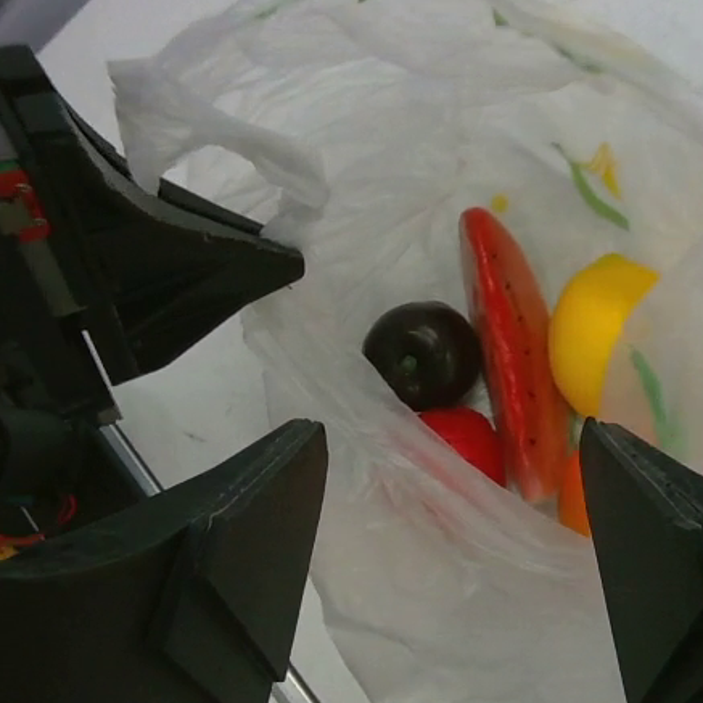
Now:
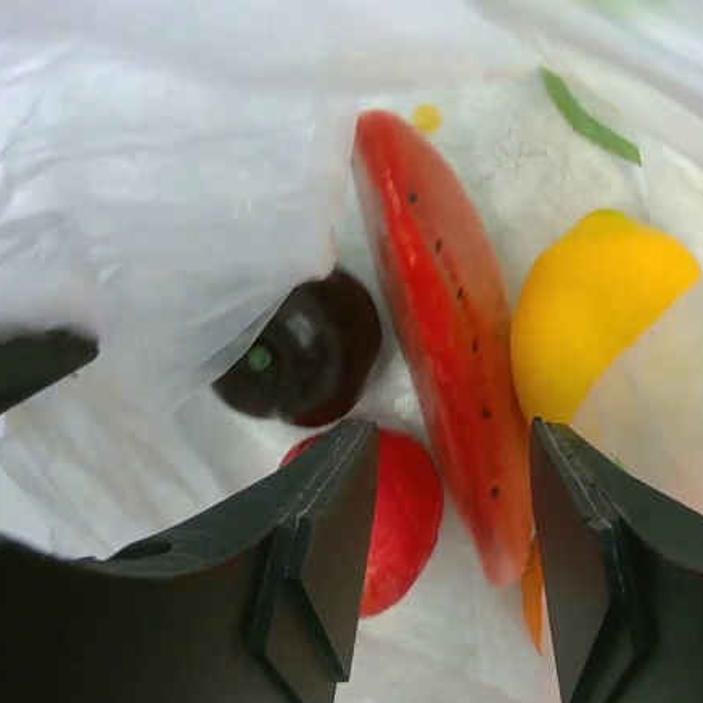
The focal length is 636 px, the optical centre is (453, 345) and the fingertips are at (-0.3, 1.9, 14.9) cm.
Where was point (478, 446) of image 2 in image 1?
[526, 415]
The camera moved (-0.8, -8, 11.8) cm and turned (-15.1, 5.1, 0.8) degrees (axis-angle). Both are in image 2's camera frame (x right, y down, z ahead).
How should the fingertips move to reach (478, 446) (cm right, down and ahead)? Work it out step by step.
Match in image 1: (526, 415)
Lens distortion: small
With the camera's turn undone = (526, 415) rotated by (15.1, -5.1, -0.8) degrees = (469, 246)
Parallax in y = 246 − 446 = -200 px
Pixels from centre = 246 − 345 = -99 px
Depth = (focal length × move down − pixels from centre × move ahead) / parallax = (636 × (-8) − (-99) × 11.8) / (-200) = (-5088 − (-1168.2)) / (-200) = -3919.8 / (-200) = 19.6 cm
Right of the camera = (x − centre x) × depth / focal length = (478 − 453) × 19.6 / 636 = 0.8 cm
Down from the camera = (y − centre y) × depth / focal length = (446 − 345) × 19.6 / 636 = 3.1 cm
From the fingertips = (right, down, depth) − fingertips = (0.8, 3.1, 19.6) − (-0.3, 1.9, 14.9) = (1.1, 1.2, 4.7) cm
Would the fingertips close on that exact spot? no
